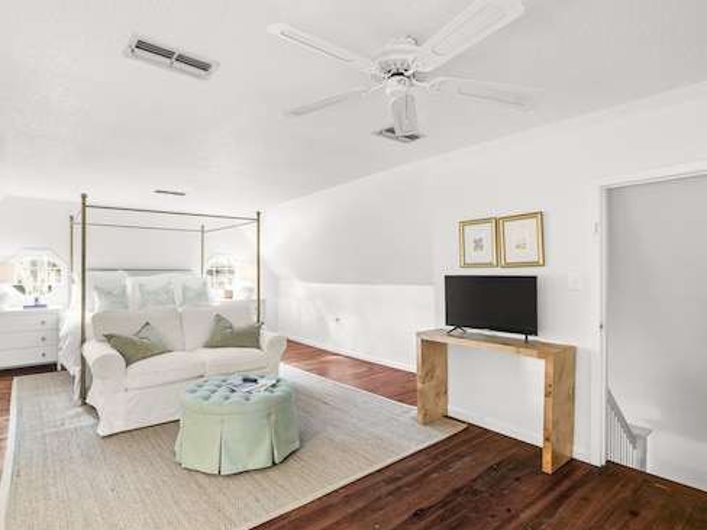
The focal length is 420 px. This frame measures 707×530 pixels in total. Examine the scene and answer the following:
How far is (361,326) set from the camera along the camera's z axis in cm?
597

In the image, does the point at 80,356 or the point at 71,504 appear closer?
the point at 71,504

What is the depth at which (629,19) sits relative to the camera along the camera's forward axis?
1.81m

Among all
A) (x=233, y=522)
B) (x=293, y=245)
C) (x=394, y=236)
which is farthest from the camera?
(x=293, y=245)

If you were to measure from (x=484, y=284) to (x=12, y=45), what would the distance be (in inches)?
125

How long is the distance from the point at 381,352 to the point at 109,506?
3885 mm

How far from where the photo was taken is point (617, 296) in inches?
167

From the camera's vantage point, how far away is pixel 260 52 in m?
1.94

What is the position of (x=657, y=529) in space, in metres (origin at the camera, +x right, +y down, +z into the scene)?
(1.54, 1.35, 2.21)

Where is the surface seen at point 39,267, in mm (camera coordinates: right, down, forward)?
(-4247, 32, 5337)

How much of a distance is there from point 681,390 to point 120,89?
205 inches

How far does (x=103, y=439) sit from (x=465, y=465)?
266 cm

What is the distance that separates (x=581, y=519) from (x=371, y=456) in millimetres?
1247

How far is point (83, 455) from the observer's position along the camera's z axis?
2.73 meters

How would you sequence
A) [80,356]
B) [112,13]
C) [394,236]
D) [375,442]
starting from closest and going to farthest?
[112,13], [375,442], [80,356], [394,236]

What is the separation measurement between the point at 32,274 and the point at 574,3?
6381 millimetres

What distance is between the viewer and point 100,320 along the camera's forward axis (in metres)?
3.67

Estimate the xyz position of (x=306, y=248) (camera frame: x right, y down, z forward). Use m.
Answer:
(-0.71, -0.24, 6.12)

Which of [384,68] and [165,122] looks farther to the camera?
[165,122]

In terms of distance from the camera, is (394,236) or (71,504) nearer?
(71,504)

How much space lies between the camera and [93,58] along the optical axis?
1917 millimetres

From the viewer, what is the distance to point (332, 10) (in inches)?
65.0

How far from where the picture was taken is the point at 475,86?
1.80 m
